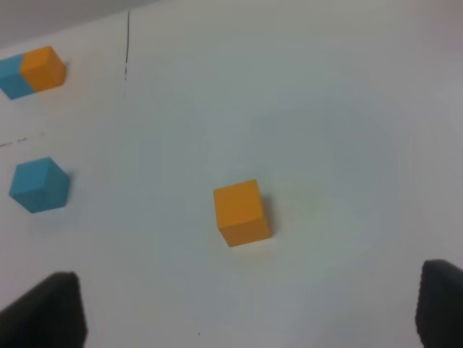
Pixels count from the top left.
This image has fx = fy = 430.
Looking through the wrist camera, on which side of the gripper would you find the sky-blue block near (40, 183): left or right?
left
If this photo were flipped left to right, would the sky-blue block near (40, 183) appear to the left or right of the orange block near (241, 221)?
right
